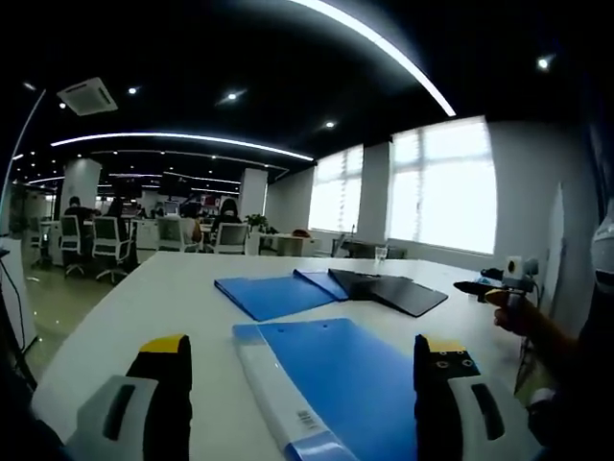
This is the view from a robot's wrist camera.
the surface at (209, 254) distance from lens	3.2 feet
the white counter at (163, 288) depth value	1.4 feet
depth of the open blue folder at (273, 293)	1.7 feet
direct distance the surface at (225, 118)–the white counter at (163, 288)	13.1 feet
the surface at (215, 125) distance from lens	11.3 feet
